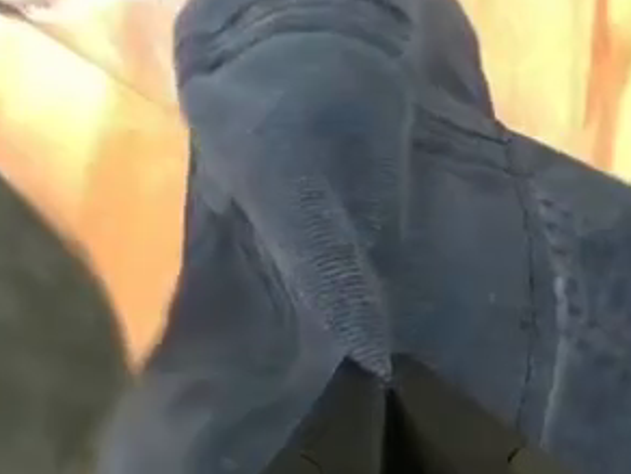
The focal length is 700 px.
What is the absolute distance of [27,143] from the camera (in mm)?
295

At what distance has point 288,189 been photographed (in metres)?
0.118

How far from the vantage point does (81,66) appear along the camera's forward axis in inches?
11.79

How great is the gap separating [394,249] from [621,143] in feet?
0.484

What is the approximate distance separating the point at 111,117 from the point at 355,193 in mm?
197

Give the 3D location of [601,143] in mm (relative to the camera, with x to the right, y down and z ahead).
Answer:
(95, -31, 235)

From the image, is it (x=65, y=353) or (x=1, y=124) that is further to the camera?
(x=1, y=124)

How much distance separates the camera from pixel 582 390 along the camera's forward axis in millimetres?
132

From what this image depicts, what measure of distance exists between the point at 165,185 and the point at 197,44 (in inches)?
5.27

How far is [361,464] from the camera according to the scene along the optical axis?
2.70 inches

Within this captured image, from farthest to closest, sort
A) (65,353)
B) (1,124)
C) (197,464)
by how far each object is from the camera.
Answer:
(1,124) → (65,353) → (197,464)

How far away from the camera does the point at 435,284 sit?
0.123 metres

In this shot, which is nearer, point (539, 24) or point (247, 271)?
point (247, 271)

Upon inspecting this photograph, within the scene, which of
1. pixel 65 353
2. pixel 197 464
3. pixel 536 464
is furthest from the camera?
pixel 65 353

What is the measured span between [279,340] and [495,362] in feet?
0.129

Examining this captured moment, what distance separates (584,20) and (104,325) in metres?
0.204

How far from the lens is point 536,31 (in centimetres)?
25.2

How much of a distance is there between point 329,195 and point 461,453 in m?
0.056

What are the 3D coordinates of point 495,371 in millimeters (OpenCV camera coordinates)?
(32, 24, 124)

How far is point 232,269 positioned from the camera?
0.139 metres

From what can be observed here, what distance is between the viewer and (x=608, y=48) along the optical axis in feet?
0.800

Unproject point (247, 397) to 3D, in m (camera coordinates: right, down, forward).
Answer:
(-0.013, 0.030, 0.130)

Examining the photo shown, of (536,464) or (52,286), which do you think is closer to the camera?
(536,464)
